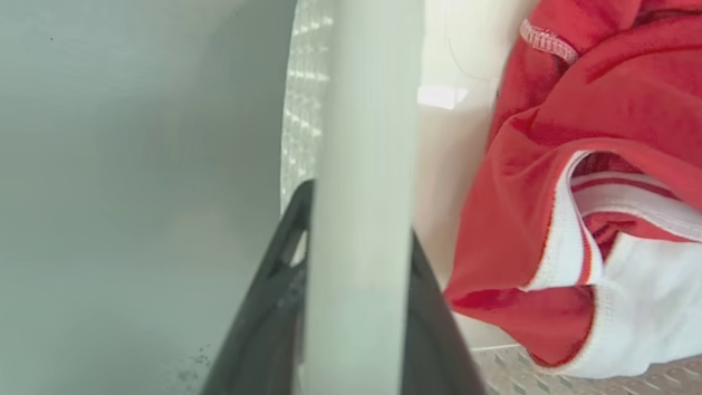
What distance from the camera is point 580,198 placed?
0.636 feet

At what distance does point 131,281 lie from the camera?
210mm

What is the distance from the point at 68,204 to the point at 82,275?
0.090ft

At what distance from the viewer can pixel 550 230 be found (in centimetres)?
16.9

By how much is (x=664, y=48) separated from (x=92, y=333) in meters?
0.24

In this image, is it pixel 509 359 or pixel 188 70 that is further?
pixel 509 359

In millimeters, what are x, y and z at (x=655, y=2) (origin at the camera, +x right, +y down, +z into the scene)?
(113, -72, 197)

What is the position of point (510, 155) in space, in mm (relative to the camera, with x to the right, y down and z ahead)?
(56, -15, 194)

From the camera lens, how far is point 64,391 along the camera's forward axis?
0.705 ft

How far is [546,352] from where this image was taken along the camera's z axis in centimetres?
21.1

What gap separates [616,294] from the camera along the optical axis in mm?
201

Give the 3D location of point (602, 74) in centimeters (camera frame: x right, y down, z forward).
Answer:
(9.1, -4.5, 19.7)

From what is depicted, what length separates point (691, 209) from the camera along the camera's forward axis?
184mm

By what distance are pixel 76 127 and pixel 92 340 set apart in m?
0.08

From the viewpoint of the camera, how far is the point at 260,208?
0.713 feet

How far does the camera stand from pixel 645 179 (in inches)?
7.29

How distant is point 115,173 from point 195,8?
6.6cm

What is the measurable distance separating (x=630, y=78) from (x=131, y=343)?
0.21 metres

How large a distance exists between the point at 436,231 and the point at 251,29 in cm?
11.1
